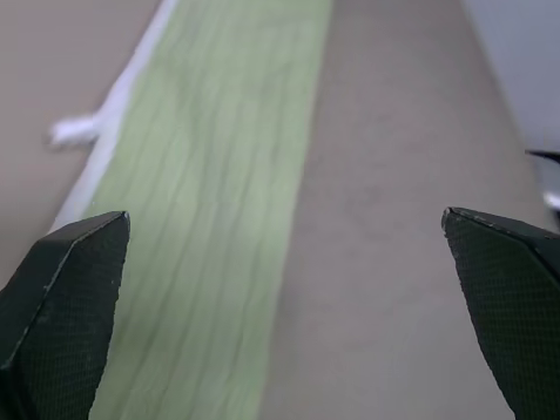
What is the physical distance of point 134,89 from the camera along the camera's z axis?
24.2cm

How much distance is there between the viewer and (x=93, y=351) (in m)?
0.078

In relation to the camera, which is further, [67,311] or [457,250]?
[457,250]

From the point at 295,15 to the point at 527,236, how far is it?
0.259m

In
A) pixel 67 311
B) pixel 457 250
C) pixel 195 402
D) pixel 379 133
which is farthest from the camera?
pixel 379 133

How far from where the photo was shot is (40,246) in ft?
0.232

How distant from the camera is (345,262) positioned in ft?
0.705

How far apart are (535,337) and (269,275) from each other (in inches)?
5.43

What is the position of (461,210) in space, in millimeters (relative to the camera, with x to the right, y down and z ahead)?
(39, 0, 103)

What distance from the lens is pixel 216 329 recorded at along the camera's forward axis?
0.188 m

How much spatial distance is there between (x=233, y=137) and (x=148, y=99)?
5.0 cm

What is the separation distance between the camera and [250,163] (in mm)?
235

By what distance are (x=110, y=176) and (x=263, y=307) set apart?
3.72 inches

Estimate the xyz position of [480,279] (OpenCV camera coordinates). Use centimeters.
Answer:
(3.8, 1.3, 9.1)

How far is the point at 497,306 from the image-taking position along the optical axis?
8.6cm

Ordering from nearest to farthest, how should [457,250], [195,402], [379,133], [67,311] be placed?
[67,311]
[457,250]
[195,402]
[379,133]

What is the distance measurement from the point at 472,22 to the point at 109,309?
0.339 meters

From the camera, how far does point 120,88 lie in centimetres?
24.1

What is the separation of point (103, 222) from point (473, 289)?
0.242 feet

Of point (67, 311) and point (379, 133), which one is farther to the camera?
point (379, 133)

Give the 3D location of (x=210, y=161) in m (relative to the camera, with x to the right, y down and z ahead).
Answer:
(-0.035, -0.025, 0.231)

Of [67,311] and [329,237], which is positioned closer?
[67,311]

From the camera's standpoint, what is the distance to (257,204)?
223mm
